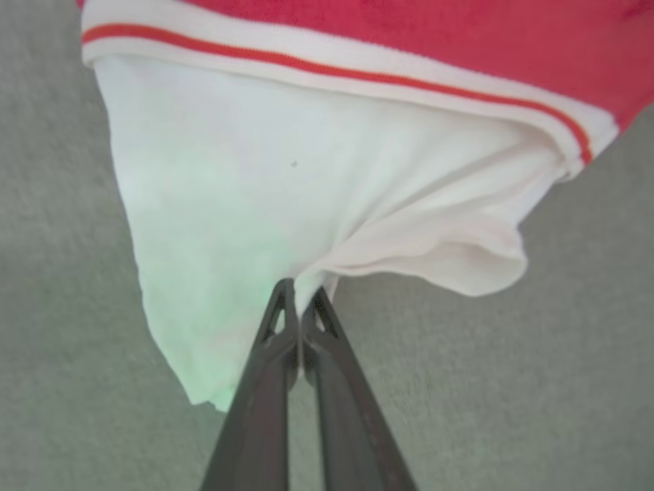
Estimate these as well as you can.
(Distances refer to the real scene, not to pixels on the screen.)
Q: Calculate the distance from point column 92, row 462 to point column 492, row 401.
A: Around 0.163 m.
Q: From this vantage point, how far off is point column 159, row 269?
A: Around 0.118 m.
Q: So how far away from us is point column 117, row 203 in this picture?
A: Around 0.115 m.
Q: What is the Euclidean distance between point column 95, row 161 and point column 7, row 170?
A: Around 0.034 m.
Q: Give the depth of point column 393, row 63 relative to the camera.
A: Around 0.117 m.
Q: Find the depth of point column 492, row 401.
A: Around 0.134 m.
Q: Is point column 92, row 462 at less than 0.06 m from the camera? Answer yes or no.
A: No.
